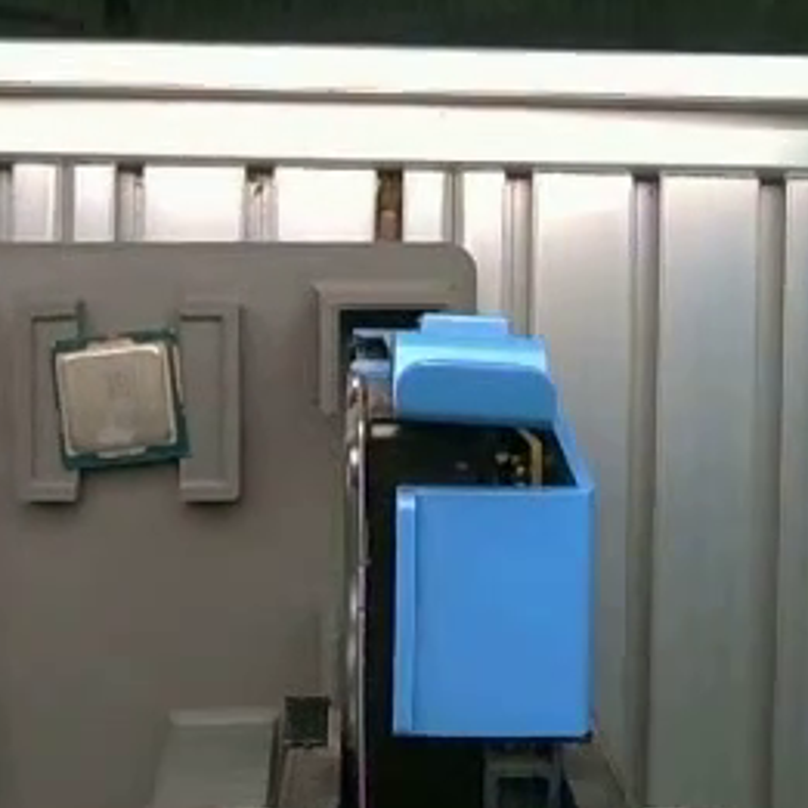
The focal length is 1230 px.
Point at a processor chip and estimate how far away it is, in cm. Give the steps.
Pixel: (112, 382)
Opposite edges: (112, 339), (126, 462)
Apparent span = sqrt((126 - 112)^2 + (462 - 339)^2) = 124 px
True span: about 3.6 cm
Distance = focal length * true span / apparent span = 1230 * 3.6 / 124 = 35.7 cm
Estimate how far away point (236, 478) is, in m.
0.358
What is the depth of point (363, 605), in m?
0.117
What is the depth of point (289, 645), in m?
0.370
